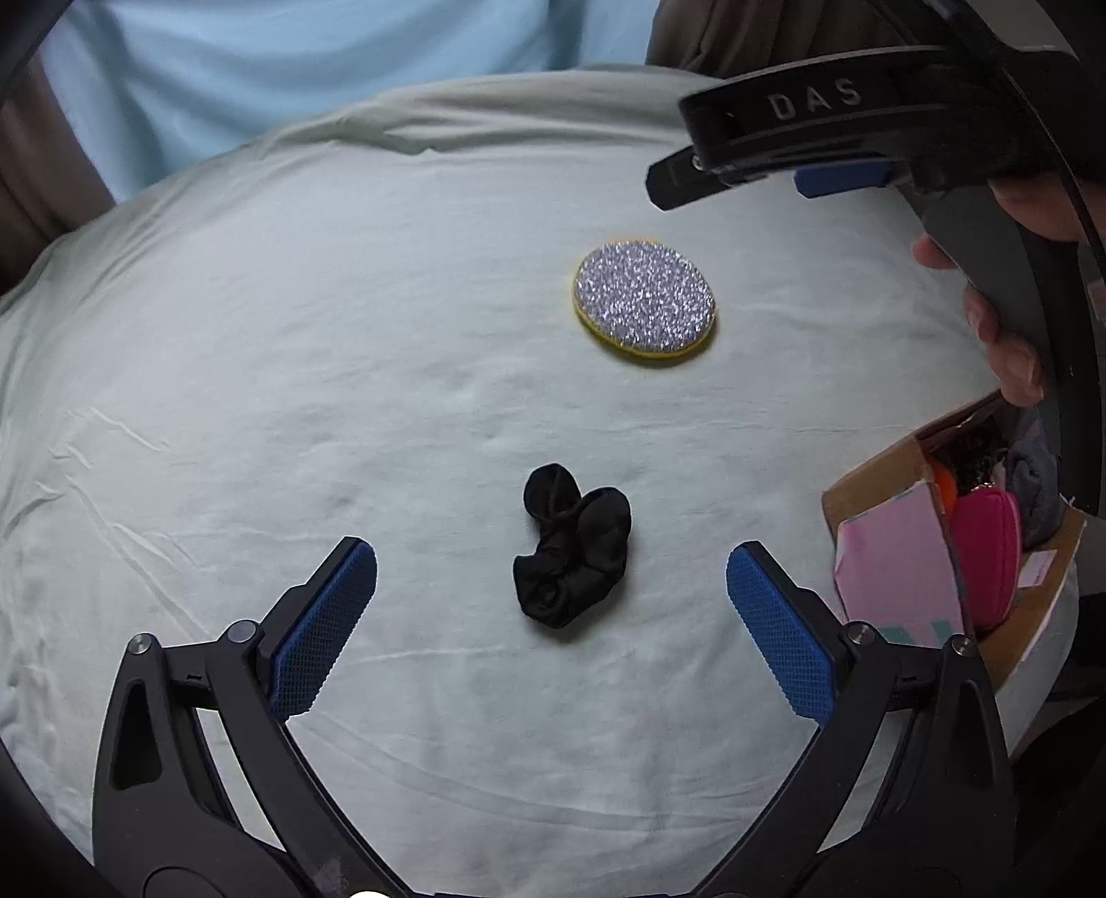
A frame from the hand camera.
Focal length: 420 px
[request] width check, the dark scrunchie at pixel (x=578, y=562) vs 24 millimeters: is it wider
Return a boolean.
[reply] True
